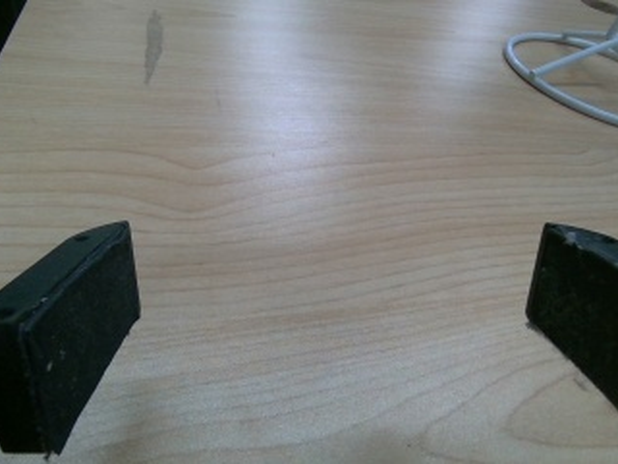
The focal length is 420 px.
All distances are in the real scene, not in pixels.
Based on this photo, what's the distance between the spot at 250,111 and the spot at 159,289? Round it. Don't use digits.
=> Eleven centimetres.
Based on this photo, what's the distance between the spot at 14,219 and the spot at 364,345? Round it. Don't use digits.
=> Thirteen centimetres.
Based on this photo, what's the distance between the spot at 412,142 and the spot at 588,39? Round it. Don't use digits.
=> Twenty-seven centimetres.
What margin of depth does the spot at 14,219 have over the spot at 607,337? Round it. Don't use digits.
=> Six centimetres.
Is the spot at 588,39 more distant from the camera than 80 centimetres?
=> No.
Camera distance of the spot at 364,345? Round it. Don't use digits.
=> Thirteen centimetres.
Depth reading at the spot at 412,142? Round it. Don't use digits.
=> Twenty-two centimetres.
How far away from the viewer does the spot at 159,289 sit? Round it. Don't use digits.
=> Thirteen centimetres.
